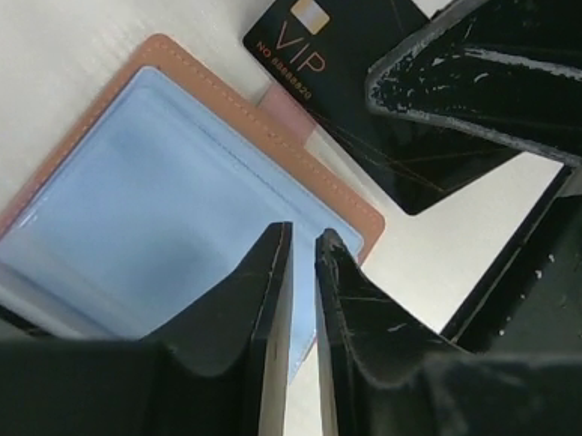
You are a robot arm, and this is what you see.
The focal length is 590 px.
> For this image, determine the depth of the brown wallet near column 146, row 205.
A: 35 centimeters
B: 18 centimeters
B: 18 centimeters
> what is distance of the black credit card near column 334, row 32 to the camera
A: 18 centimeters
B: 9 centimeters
A: 18 centimeters
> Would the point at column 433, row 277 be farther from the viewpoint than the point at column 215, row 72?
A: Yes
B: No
A: Yes
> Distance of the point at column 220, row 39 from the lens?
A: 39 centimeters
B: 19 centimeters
B: 19 centimeters
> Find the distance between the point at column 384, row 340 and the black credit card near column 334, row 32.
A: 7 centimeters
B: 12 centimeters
B: 12 centimeters
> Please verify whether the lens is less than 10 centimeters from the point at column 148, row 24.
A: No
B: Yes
A: No
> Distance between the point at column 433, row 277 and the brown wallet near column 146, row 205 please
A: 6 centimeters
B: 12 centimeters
B: 12 centimeters
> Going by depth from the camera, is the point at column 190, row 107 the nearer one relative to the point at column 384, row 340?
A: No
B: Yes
A: No
